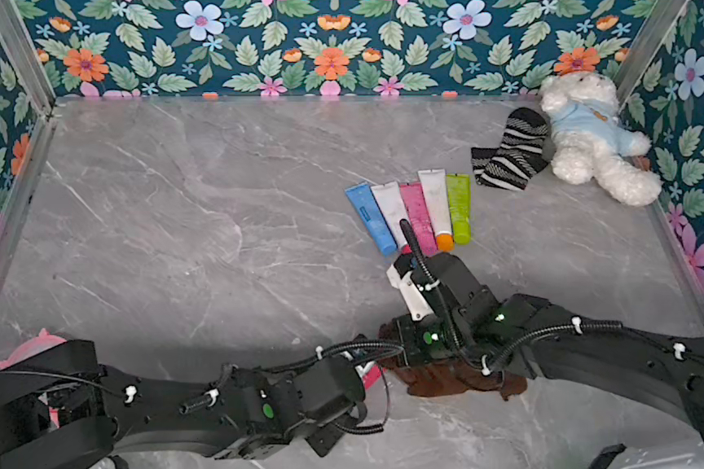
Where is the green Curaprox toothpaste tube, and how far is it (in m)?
(459, 185), 1.080 m
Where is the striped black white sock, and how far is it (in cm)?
(526, 146), 111.9 cm
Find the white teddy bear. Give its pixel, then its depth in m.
(591, 145), 1.044 m
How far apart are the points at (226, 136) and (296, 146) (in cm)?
13.8
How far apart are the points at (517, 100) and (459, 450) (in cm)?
72.7
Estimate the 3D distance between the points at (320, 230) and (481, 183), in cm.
31.0
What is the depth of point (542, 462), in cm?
80.2
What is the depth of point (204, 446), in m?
0.562
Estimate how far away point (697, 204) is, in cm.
102.5
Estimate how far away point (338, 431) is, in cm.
74.3
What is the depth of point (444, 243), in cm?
99.2
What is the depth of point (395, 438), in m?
0.821
